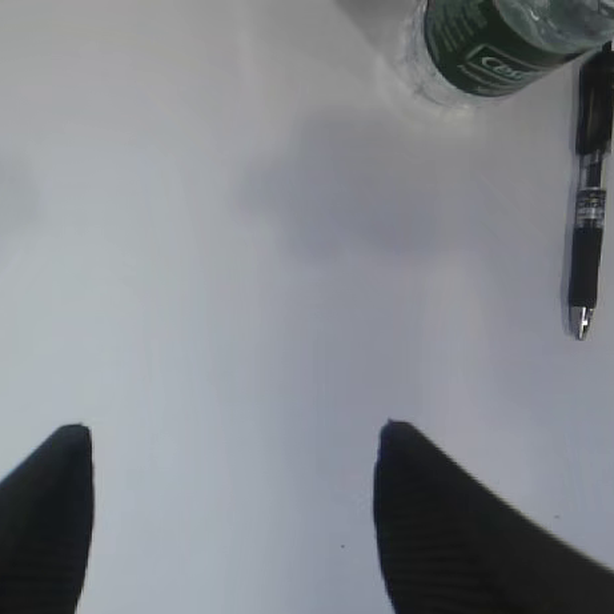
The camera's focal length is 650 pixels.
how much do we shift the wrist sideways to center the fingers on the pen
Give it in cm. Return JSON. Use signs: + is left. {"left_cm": -17.7}
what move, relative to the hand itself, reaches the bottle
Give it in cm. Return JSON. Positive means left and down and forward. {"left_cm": -9.7, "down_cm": -7.0, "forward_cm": 17.8}
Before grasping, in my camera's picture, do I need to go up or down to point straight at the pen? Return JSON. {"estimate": "up"}
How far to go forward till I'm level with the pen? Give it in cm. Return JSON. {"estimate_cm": 23.4}
